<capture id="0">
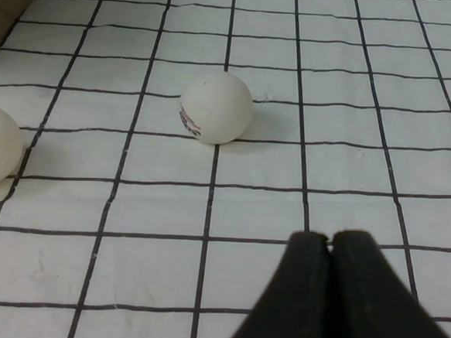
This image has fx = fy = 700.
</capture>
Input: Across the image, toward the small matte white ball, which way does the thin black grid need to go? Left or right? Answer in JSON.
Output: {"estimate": "left"}
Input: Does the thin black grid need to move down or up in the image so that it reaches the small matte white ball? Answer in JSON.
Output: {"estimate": "up"}
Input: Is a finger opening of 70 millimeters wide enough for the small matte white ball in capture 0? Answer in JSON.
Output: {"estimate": true}
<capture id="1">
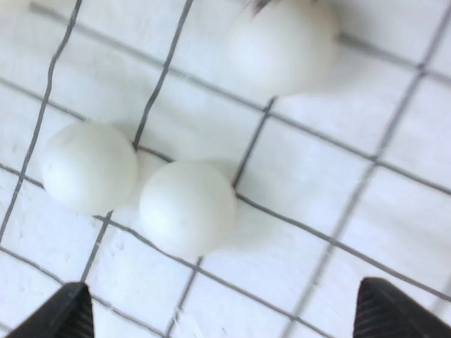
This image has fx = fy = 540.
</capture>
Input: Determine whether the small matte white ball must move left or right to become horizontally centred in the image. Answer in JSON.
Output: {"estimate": "right"}
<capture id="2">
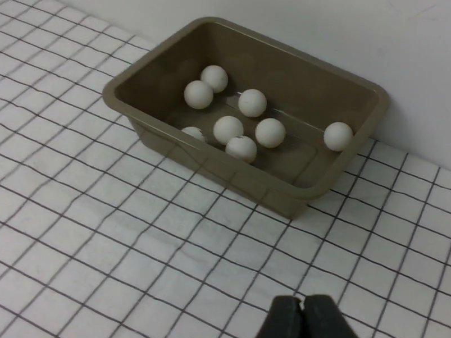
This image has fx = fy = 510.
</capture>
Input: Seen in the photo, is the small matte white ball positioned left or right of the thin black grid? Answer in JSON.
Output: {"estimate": "left"}
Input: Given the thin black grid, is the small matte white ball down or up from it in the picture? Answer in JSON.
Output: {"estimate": "up"}
